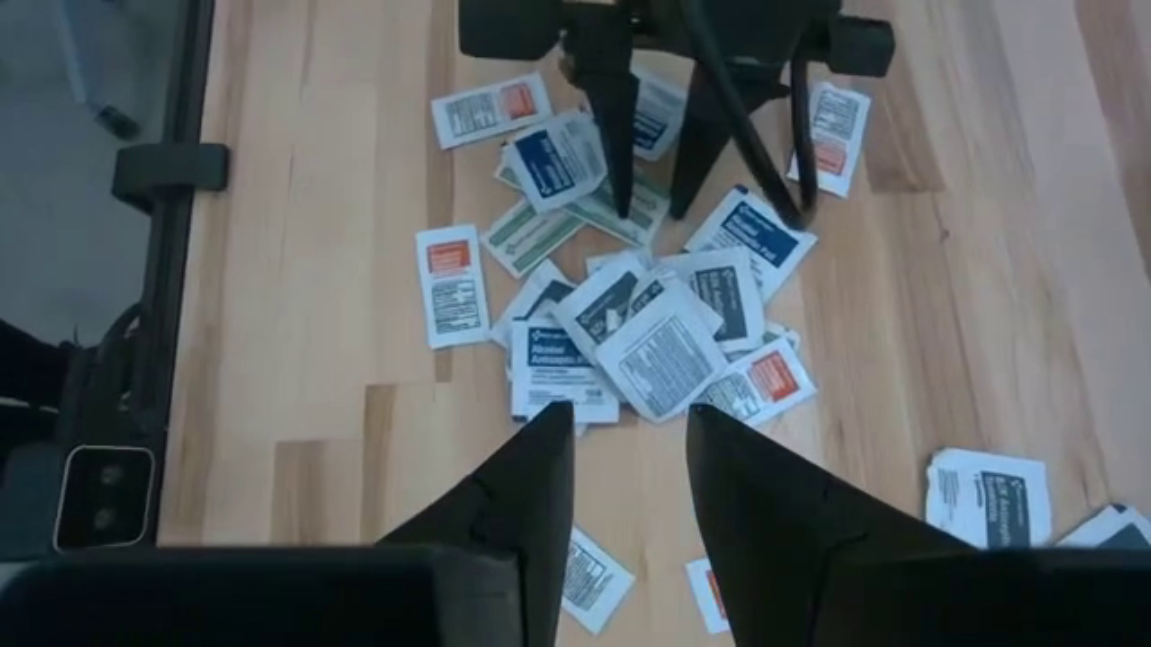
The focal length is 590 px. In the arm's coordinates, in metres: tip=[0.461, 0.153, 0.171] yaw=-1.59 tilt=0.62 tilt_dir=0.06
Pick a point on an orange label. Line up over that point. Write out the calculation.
Orange label: at (774, 378)
Where the gripper would land: (620, 458)
Error right in the image ≈ 0.075 m
Error up in the image ≈ 0.037 m
Image right, in the arm's axes = (cos(yaw), sin(yaw)) = (cos(-1.59), sin(-1.59)) = (-0.019, -1.000)
Image up, in the arm's axes = (-sin(yaw), cos(yaw)) = (1.000, -0.019)
Move = error right × image right + error up × image up = 0.075 × (-0.019, -1.000) + 0.037 × (1.000, -0.019) = (0.036, -0.076) m
Goal = tip + move = (0.461, 0.153) + (0.036, -0.076) = (0.497, 0.077) m
Distance to move = √(0.036² + (-0.076)²) = 0.084 m
Lined up before moving (within 0.02 m)? 0.084 ≥ 0.02, so no
